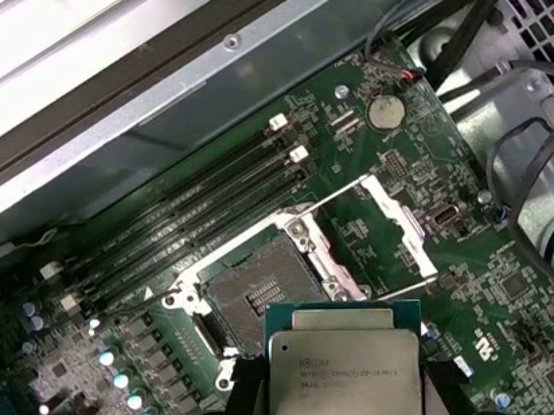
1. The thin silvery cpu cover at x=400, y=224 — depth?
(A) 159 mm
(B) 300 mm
B
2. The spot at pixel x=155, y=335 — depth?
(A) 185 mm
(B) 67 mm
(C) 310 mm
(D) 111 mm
C
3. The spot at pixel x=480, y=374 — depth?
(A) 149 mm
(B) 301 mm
B
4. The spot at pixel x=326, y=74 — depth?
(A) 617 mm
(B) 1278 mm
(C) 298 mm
C
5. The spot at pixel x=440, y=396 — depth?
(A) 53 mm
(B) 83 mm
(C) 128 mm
C
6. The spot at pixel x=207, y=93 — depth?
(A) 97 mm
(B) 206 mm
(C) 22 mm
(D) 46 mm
B
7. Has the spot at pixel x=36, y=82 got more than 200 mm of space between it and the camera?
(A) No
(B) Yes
B
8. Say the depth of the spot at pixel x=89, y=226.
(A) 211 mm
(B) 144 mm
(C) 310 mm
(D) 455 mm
C
